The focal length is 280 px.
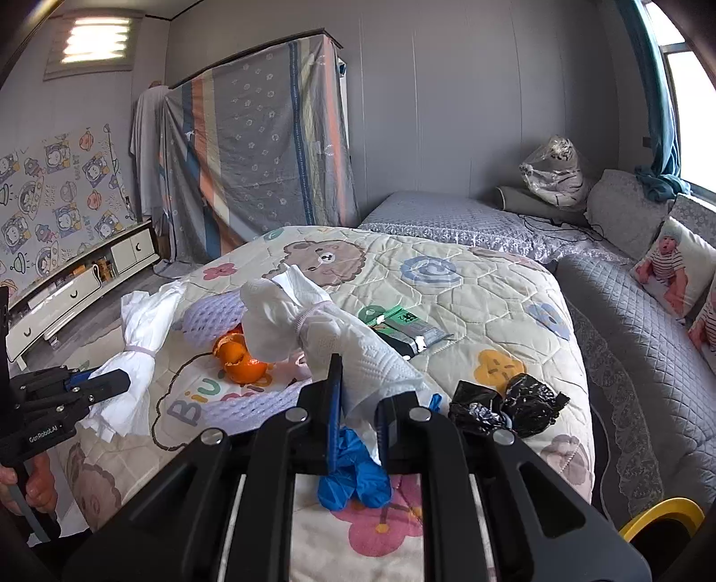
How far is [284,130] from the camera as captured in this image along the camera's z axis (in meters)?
1.47

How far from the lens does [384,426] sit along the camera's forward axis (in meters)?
0.08

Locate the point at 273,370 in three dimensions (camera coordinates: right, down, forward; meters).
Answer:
(-0.095, 0.089, 0.291)

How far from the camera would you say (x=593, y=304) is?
665mm

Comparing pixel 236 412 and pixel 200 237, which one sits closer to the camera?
pixel 236 412

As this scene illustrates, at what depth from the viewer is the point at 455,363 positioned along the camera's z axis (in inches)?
11.05

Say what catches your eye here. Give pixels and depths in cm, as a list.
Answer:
- green-and-black packet (403,331): 31.6 cm
- cartoon quilt (448,278): 45.4 cm

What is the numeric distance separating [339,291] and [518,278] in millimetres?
315

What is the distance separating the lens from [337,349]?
0.409ft

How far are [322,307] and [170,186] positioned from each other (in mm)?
2475

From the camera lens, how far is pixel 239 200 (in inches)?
69.22

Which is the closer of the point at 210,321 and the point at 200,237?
the point at 210,321

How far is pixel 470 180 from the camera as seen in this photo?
5.966ft

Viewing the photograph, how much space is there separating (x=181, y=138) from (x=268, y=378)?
2.28 m

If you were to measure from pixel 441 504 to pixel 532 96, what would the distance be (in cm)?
235.4

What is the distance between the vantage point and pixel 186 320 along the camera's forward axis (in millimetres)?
279

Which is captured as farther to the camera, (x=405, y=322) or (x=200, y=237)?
(x=200, y=237)

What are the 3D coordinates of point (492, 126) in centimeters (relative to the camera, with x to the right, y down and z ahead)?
(97.7, -120.6, 156.7)
